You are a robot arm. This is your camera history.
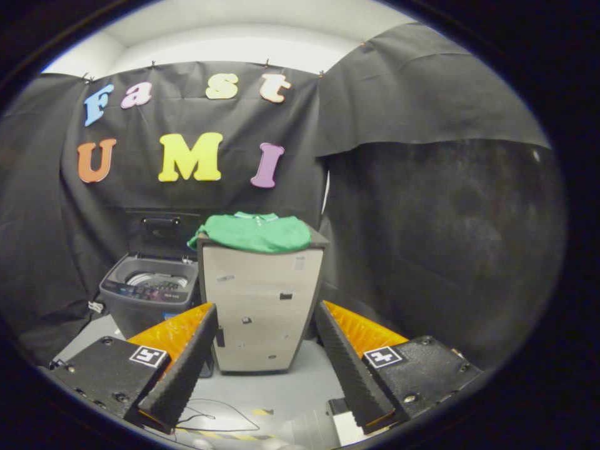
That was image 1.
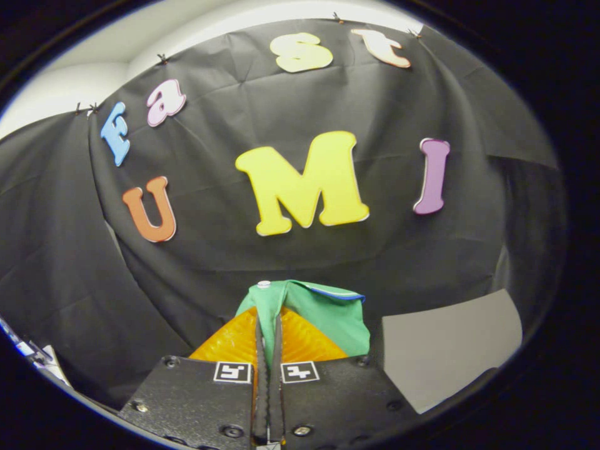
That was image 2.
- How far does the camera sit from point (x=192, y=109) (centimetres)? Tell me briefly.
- Maybe 52.8 cm.
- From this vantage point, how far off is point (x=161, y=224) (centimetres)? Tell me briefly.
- Depth: 70.9 cm.
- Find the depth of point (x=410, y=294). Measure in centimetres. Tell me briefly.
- Maybe 77.2 cm.
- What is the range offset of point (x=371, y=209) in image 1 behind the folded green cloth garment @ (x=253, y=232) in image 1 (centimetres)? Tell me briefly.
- About 24.9 cm.
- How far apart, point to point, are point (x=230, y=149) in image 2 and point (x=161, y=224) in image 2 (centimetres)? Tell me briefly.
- Around 46.5 cm.
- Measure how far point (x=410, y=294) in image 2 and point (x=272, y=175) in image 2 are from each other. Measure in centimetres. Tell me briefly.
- About 79.6 cm, straight-line.
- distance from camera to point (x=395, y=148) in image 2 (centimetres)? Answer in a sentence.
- The camera is 54.7 cm from point (x=395, y=148) in image 2.
